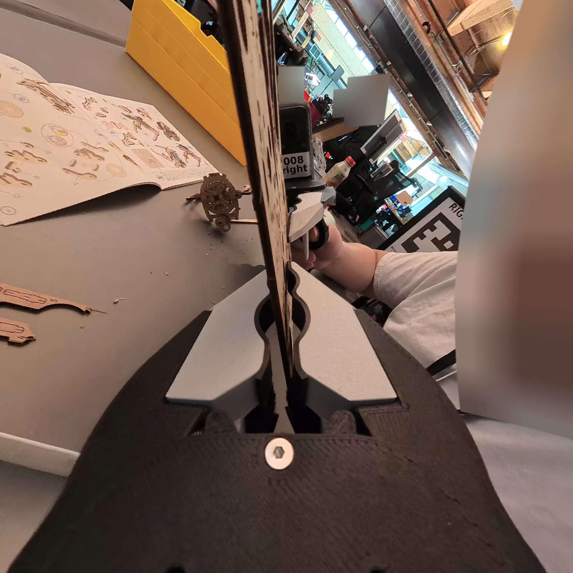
From the camera's point of view, how much farther is the small wooden gear assembly at (218, 198) than the spot at (260, 101)?
=> About 21.8 centimetres.
What's the distance from my viewpoint to the yellow bin at (180, 62)?
=> About 41.0 centimetres.
Where along the depth axis is the spot at (386, 183), counting from the camera?
=> About 264.9 centimetres.
The open instruction booklet at (77, 139) to the spot at (235, 258), how far?
=> About 17.2 centimetres.
between the spot at (235, 258) and the open instruction booklet at (77, 139) which is further from camera
=> The spot at (235, 258).
i need the depth for the spot at (219, 227)
=> About 30.9 centimetres.
What is the Euclidean distance between the yellow bin at (180, 62) and the small wooden gear assembly at (218, 198)?
=> About 32.6 centimetres.
